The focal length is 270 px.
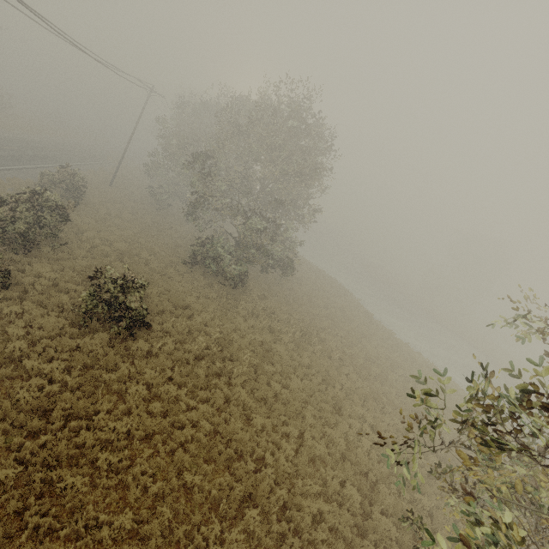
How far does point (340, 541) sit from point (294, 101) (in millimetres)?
20307

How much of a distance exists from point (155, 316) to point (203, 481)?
8.68m

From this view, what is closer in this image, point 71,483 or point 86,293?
point 71,483

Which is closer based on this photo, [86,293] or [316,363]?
[86,293]

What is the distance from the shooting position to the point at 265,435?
10.7 m

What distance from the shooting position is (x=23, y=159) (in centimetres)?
2694

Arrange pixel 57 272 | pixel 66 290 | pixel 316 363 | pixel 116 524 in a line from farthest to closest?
pixel 316 363, pixel 57 272, pixel 66 290, pixel 116 524

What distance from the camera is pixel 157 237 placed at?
24.6 metres

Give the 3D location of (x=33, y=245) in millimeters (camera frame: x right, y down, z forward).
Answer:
(-13237, -1581, 15102)

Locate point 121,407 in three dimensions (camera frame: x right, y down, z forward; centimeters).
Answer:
(-510, 445, 915)

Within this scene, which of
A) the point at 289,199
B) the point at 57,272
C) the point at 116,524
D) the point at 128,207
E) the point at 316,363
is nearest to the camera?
the point at 116,524

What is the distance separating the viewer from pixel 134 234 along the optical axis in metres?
23.0

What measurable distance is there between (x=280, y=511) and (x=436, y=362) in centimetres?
2627

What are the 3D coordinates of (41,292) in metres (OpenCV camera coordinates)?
(-10.15, 0.77, 11.97)

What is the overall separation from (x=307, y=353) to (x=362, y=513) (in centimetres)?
868

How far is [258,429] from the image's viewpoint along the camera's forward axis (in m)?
11.0

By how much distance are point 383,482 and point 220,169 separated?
22.9m

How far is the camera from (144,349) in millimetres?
11711

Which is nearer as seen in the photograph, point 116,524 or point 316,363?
point 116,524

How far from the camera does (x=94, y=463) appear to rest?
7.64 metres

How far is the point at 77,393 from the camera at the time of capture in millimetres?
8961
